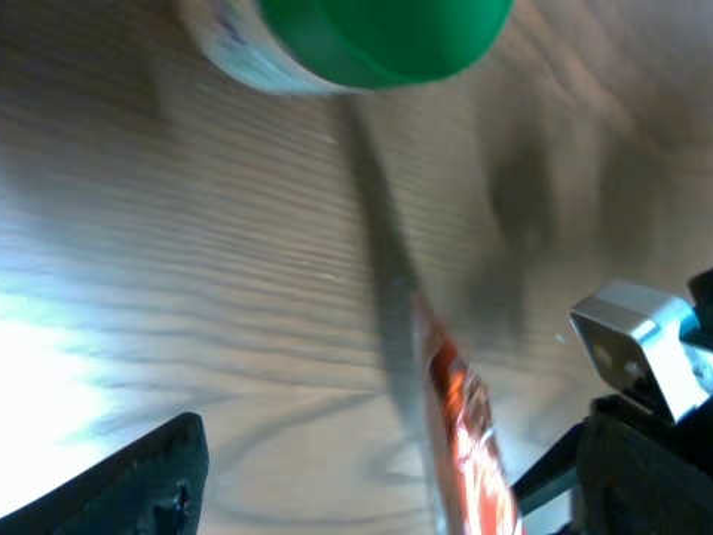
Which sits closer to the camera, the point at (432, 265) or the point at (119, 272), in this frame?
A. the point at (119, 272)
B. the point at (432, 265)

A. the point at (119, 272)

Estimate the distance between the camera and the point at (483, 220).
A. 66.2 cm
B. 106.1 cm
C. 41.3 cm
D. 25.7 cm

D. 25.7 cm

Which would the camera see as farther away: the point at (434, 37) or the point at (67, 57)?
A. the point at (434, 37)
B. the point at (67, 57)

B. the point at (67, 57)

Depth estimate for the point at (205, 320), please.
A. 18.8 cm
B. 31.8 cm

A. 18.8 cm

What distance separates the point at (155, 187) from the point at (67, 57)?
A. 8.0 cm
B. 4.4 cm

B. 4.4 cm

